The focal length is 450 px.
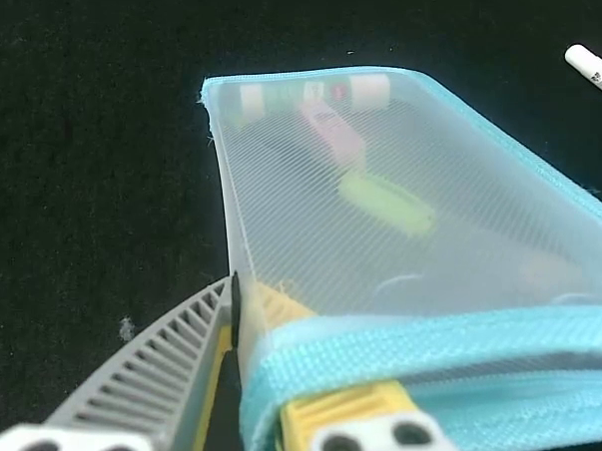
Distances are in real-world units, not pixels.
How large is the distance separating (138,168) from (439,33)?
0.209 metres

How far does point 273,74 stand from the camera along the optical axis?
0.926 ft

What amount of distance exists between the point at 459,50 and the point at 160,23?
0.630 ft

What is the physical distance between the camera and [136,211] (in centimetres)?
25.7

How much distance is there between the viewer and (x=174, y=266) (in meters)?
0.251

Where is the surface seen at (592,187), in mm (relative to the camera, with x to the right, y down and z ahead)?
(172, -23, 275)

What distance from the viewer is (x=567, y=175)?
0.277 metres

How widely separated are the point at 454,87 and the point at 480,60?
26mm

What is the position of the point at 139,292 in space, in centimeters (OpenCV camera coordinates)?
(-8.9, 3.7, 24.7)

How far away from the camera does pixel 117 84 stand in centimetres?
27.5

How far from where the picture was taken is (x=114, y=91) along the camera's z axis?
0.274 meters

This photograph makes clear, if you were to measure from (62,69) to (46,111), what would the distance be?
0.029 meters

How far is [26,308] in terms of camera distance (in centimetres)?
24.2

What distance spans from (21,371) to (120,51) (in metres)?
0.195

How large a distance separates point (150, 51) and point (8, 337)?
18.5cm

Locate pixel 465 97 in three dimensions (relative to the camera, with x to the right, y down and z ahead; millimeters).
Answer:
(103, -80, 289)

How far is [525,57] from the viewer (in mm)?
296

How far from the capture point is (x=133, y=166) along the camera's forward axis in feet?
0.864
